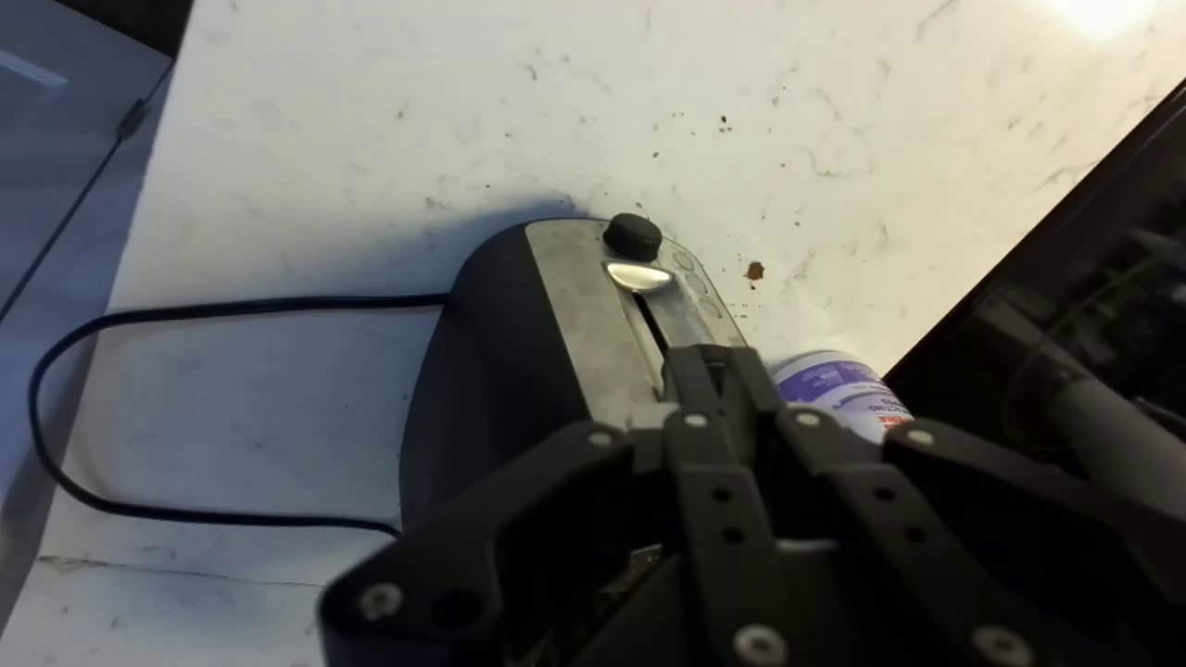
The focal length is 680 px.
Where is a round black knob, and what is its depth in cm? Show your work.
Location: (632, 237)
Edge pixels: (609, 225), (658, 250)
Apparent size = sqrt((658 - 609)^2 + (250 - 225)^2) = 55 px
Actual size ≈ 2.7 cm
Depth = focal length * actual size / apparent size = 680 * 2.7 / 55 = 33.4 cm
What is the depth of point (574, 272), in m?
0.313
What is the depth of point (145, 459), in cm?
39.7
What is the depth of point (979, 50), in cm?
36.4
